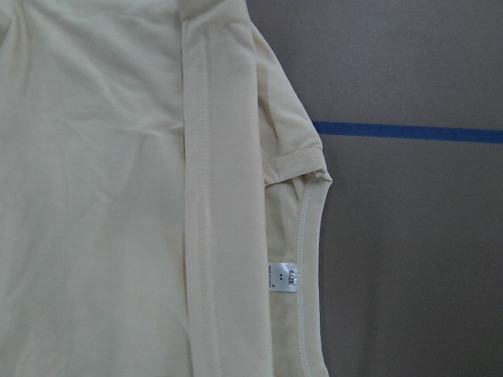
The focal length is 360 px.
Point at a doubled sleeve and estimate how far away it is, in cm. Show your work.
Position in the image: (297, 180)
Opposite edges: (265, 202), (324, 199)
Size in pixels = sqrt((324 - 265)**2 + (202 - 199)**2) = 59 px
Actual size ~ 4.5 cm
Depth = focal length * actual size / size in pixels = 360 * 4.5 / 59 = 27.5 cm
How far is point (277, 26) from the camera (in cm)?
29.5
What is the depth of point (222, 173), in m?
0.278
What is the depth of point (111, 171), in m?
0.281
